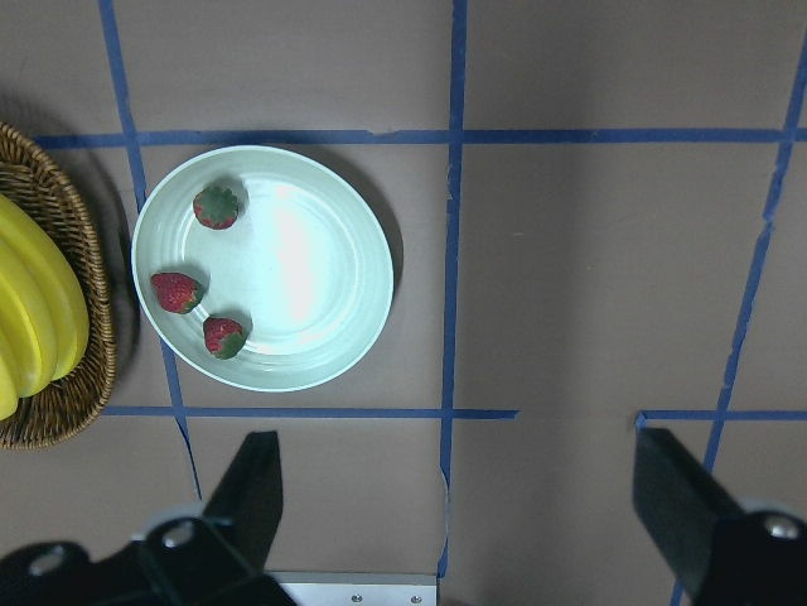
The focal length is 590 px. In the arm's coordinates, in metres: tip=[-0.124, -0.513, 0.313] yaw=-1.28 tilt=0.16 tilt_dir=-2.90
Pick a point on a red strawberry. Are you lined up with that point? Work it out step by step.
Red strawberry: at (178, 291)
Spot straight below the gripper: (440, 209)
Offset right in the picture ≈ -0.198 m
Offset up in the picture ≈ -0.055 m
Picture right, in the arm's axes = (cos(yaw), sin(yaw)) = (cos(-1.28), sin(-1.28)) = (0.287, -0.958)
Picture up, in the arm's axes = (-sin(yaw), cos(yaw)) = (0.958, 0.287)
Move = offset right × picture right + offset up × picture up = -0.198 × (0.287, -0.958) + (-0.055) × (0.958, 0.287) = (-0.110, 0.174) m
Goal = tip + move = (-0.124, -0.513) + (-0.110, 0.174) = (-0.234, -0.339) m
Distance to move = √((-0.110)² + 0.174²) = 0.206 m
Lined up (within 0.02 m)? 0.206 ≥ 0.02, so no
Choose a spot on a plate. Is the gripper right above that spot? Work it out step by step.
Plate: at (300, 270)
Spot straight below the gripper: (440, 209)
Offset right in the picture ≈ -0.109 m
Offset up in the picture ≈ -0.047 m
Picture right, in the arm's axes = (cos(yaw), sin(yaw)) = (cos(-1.28), sin(-1.28)) = (0.287, -0.958)
Picture up, in the arm's axes = (-sin(yaw), cos(yaw)) = (0.958, 0.287)
Move = offset right × picture right + offset up × picture up = -0.109 × (0.287, -0.958) + (-0.047) × (0.958, 0.287) = (-0.076, 0.091) m
Goal = tip + move = (-0.124, -0.513) + (-0.076, 0.091) = (-0.200, -0.422) m
Distance to move = √((-0.076)² + 0.091²) = 0.119 m
Lined up (within 0.02 m)? 0.119 ≥ 0.02, so no
